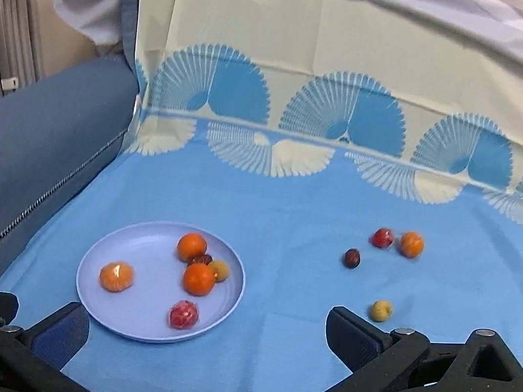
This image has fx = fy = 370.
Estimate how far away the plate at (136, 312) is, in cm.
42.9
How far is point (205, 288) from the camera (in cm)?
41.2
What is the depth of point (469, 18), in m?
0.527
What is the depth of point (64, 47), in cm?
100.6
